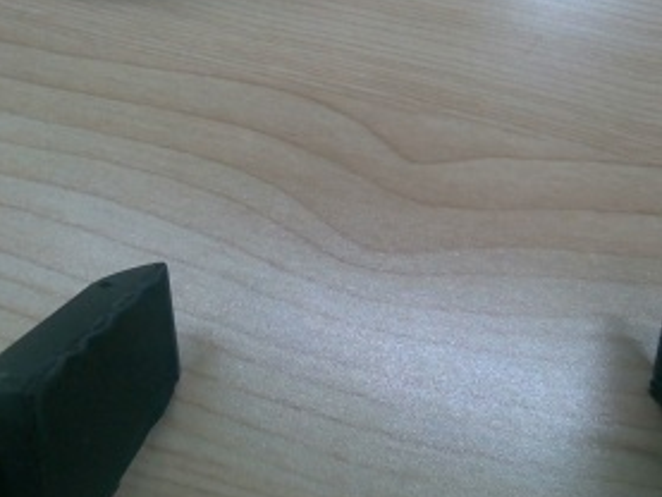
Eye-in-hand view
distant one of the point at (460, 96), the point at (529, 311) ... point at (460, 96)
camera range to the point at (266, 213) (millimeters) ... 116
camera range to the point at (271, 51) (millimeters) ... 140
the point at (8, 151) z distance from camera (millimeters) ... 129
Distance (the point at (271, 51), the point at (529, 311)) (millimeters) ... 94
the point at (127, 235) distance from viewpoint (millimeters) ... 116
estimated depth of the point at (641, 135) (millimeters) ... 119
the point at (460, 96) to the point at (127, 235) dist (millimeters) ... 85
